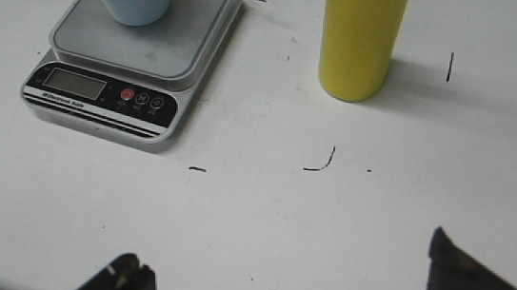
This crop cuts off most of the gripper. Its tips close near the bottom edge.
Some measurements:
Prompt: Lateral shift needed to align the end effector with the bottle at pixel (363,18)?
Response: Right 2.2 in

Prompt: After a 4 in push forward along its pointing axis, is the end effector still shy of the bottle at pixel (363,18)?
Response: Yes

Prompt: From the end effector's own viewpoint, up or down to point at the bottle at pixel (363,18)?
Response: Up

